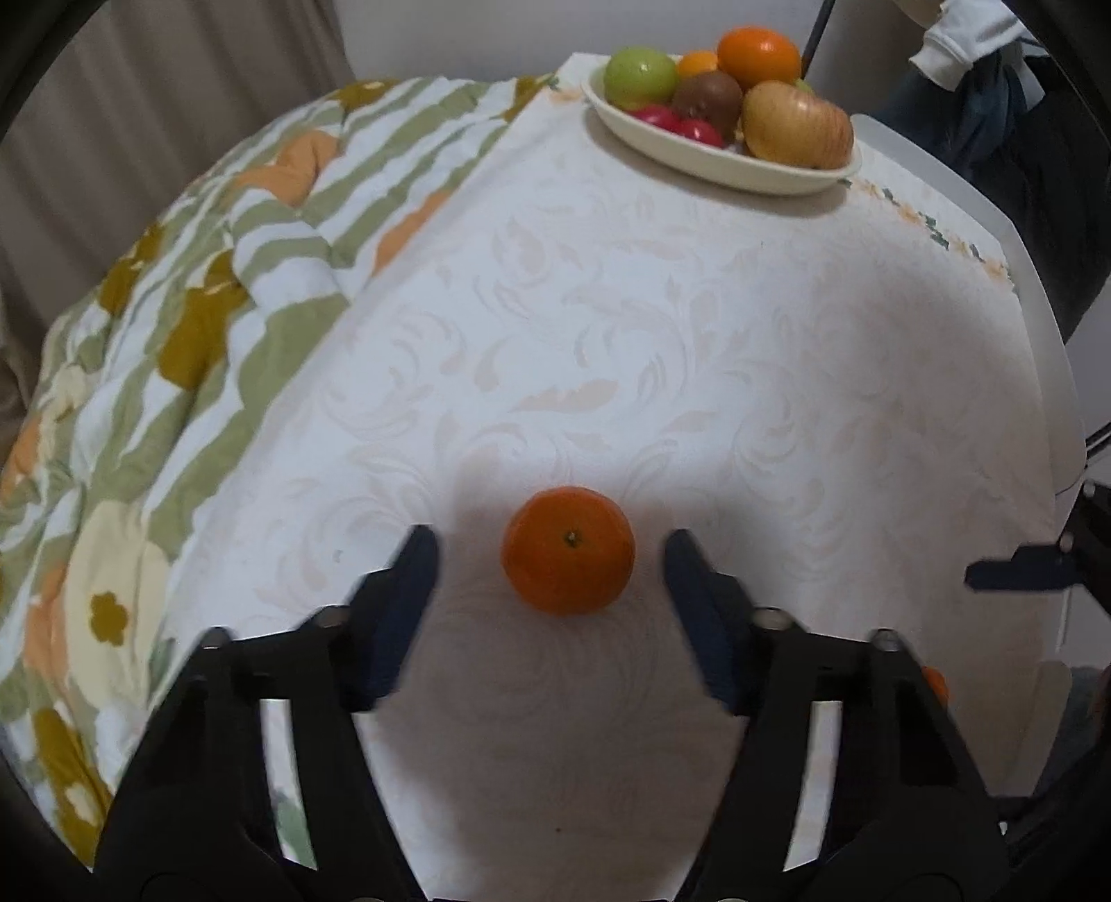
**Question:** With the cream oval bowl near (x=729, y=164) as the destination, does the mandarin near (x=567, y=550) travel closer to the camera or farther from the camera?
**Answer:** Farther.

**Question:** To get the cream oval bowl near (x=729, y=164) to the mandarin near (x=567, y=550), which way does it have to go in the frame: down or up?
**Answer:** Down.

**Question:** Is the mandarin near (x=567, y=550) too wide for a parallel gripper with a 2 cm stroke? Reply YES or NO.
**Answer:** YES.

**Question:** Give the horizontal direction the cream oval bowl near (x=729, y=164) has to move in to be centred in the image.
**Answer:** Left.

